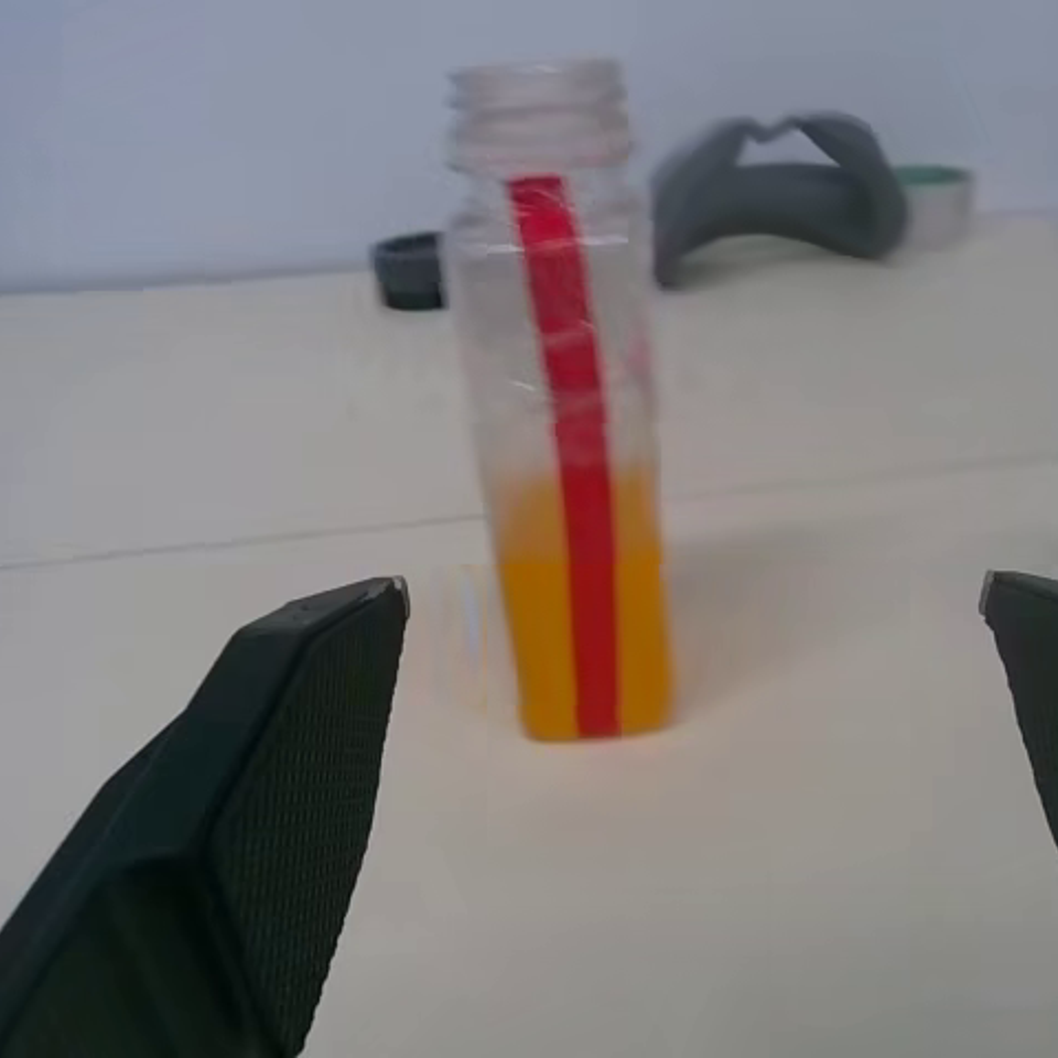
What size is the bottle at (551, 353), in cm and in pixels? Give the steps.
True size ≈ 15.4 cm
Edges: (537, 65), (571, 738)
Apparent size = sqrt((571 - 537)^2 + (738 - 65)^2) = 674 px
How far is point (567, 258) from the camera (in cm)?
16.6
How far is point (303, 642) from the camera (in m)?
0.075
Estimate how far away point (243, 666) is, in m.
0.073
